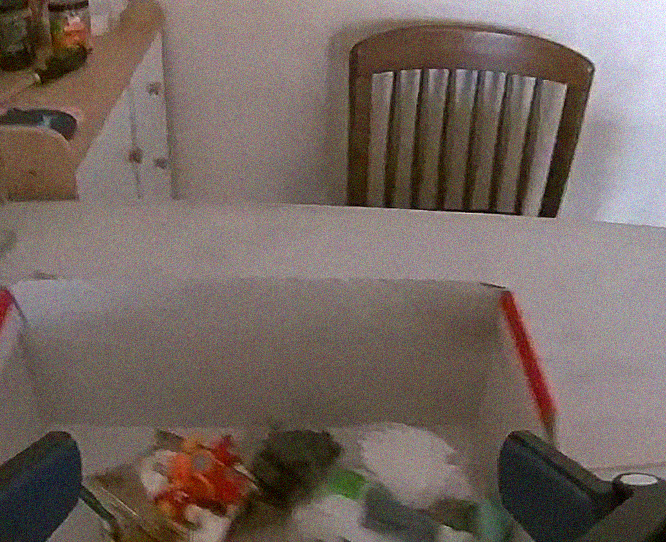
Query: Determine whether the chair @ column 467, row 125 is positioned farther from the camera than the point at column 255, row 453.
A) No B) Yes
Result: B) Yes
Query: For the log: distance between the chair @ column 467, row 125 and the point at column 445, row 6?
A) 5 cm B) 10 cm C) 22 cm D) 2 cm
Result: C) 22 cm
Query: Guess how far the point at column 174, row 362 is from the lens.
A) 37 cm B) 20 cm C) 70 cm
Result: A) 37 cm
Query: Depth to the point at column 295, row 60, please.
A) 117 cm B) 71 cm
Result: A) 117 cm
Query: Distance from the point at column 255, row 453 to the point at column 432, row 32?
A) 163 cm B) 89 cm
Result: B) 89 cm
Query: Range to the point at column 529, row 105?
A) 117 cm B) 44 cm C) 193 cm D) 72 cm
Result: A) 117 cm
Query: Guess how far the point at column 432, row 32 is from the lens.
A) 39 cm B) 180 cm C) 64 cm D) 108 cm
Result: D) 108 cm
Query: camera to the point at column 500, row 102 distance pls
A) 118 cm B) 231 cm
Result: A) 118 cm
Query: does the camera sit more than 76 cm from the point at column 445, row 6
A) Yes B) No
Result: A) Yes
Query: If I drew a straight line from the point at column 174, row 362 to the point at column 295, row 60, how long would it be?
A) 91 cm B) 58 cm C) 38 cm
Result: A) 91 cm
